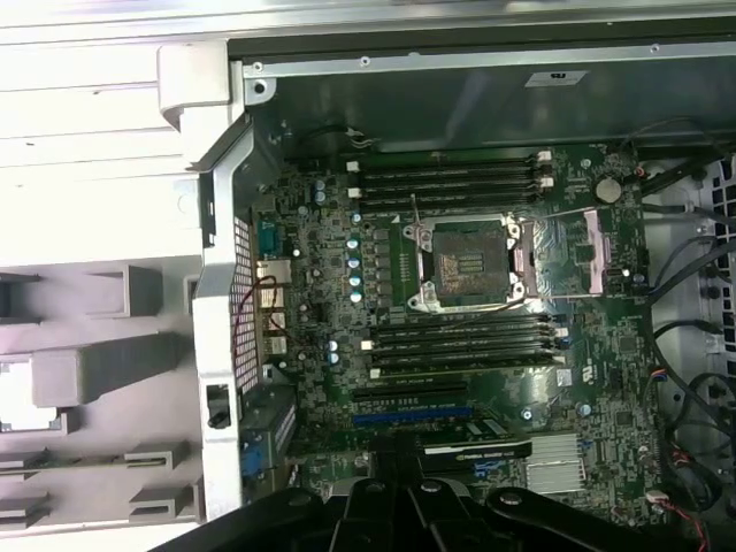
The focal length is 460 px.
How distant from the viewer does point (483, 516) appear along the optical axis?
10.8 cm

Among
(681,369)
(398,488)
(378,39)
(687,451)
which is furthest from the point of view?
(681,369)

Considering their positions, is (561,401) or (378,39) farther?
(561,401)

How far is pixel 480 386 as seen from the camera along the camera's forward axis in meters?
0.357

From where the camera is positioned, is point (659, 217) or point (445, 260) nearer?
point (445, 260)

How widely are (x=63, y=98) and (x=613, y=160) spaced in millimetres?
457

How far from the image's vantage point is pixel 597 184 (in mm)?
361

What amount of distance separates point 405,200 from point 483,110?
0.305ft

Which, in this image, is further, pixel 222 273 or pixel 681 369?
pixel 681 369

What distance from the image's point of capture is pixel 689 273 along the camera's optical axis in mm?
313

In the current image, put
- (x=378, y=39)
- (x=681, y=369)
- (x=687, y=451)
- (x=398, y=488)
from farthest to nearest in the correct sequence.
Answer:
(x=681, y=369) > (x=687, y=451) > (x=378, y=39) > (x=398, y=488)

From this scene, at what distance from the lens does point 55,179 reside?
37.3cm

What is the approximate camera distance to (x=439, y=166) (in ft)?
1.186

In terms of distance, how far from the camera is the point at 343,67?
0.694 feet

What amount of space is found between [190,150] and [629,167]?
0.335 meters

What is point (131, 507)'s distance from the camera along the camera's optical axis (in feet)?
1.127

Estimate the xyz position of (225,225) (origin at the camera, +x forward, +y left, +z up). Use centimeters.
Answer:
(22.1, 6.9, 2.7)

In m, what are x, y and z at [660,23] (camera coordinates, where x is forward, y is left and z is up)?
(0.215, -0.140, 0.124)

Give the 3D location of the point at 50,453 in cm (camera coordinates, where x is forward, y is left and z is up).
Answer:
(35.9, 25.4, -13.7)

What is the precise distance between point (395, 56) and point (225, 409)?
0.180 meters

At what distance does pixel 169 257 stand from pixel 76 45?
0.197 meters

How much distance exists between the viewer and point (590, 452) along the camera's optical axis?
14.05 inches

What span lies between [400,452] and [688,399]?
32.1 centimetres
